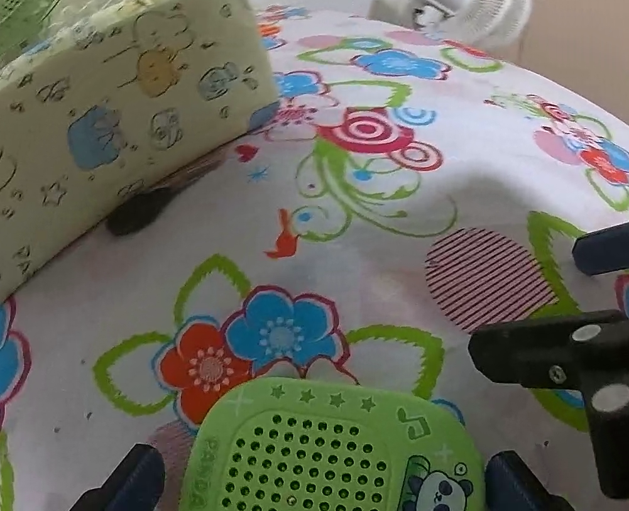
Operator: How far off is the surface at 538,256 from whoever took this picture, in centimetres? Leave out the unit.
Robot: 15.4
Operator: How much further from the lens than the surface at 93,420 is the surface at 188,256, in centimetres? Leave out the unit.
Robot: 4.9
Operator: Determine whether the surface at 383,316 or the surface at 305,444 is closer to the camera.
Robot: surface at 305,444
Operator: At what distance from the camera does the surface at 449,260 appear, in centimetres? Leave out the unit.
Robot: 15.4
Operator: So how far away from us is the surface at 98,328 in this picture, in centimetres? Leave out the unit.
Robot: 14.6
Operator: Judging from the image, how far is the surface at 305,444 from the surface at 93,420, in centimetres? Leave out the unit.
Robot: 8.3
Operator: Report the point-to-point distance between the surface at 98,328 and the surface at 383,316. Answer in centimetres. Leave out the unit.
Robot: 11.9
